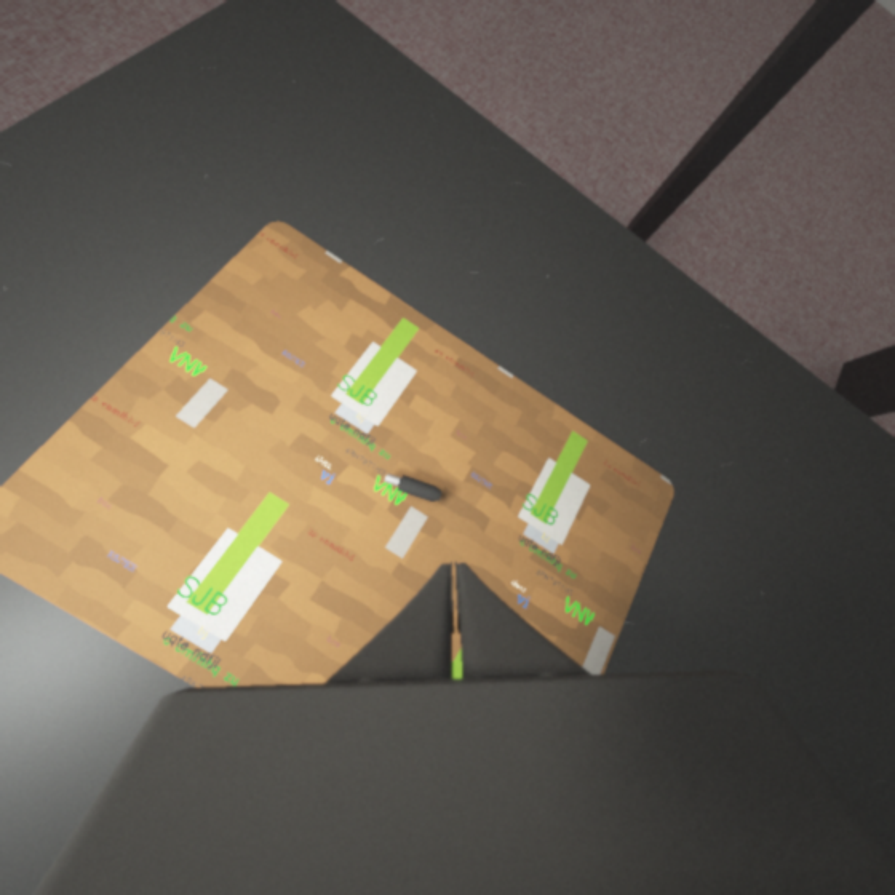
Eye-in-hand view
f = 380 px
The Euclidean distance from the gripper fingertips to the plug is 0.215 m.
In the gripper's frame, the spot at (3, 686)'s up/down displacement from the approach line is 0.174 m down.
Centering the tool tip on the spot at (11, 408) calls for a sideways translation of 0.344 m to the left.
